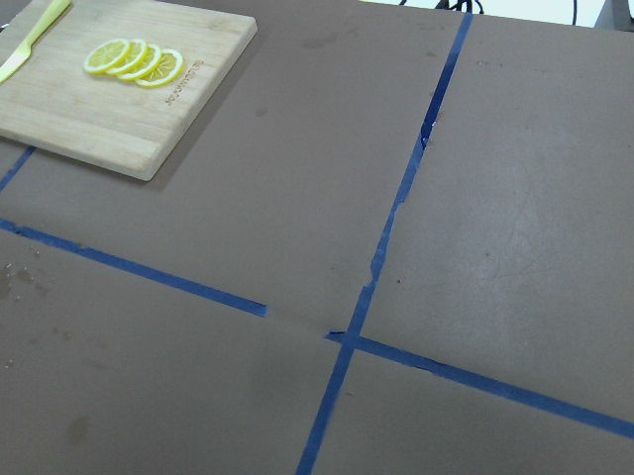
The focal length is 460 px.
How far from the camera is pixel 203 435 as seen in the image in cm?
32.5

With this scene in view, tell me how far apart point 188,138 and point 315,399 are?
0.294m

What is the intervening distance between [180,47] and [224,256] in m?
0.275

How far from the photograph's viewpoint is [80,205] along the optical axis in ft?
1.463

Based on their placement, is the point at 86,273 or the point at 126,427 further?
the point at 86,273

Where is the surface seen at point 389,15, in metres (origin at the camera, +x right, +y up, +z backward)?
(0.083, 0.256, -0.531)

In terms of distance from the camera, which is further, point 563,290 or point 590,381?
point 563,290

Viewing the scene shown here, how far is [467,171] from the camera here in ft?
1.345

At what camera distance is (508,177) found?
401 millimetres

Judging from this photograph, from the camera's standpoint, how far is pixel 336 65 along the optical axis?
500 mm

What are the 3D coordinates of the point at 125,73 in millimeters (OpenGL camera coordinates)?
(-211, 178, -500)

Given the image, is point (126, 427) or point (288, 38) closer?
point (126, 427)

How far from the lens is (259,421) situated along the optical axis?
12.82 inches

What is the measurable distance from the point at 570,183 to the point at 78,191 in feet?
1.503

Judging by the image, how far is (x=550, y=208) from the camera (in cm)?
38.2

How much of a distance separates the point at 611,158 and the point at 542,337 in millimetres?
182

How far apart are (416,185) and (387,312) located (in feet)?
0.403

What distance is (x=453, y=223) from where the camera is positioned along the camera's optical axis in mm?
386

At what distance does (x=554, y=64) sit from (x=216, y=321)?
0.411 m

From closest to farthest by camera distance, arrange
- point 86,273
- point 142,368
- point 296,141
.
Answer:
point 142,368 → point 86,273 → point 296,141

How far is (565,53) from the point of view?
46.6 cm

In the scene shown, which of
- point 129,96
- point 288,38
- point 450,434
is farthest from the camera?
point 288,38

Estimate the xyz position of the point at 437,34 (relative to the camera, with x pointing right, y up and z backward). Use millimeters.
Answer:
(131, 223, -505)
